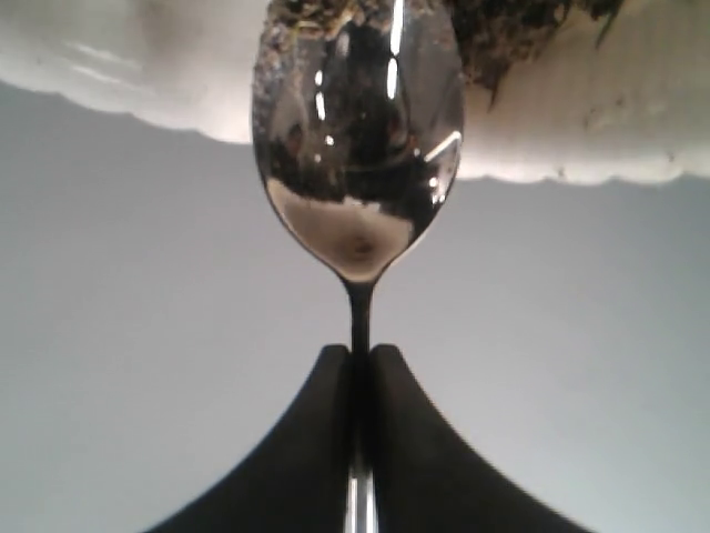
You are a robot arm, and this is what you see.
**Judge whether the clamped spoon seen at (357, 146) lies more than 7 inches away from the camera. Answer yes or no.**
no

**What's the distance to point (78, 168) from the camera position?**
~21.7 inches

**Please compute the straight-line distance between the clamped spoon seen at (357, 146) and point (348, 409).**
~1.9 inches

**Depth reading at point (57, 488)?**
~22.0 inches

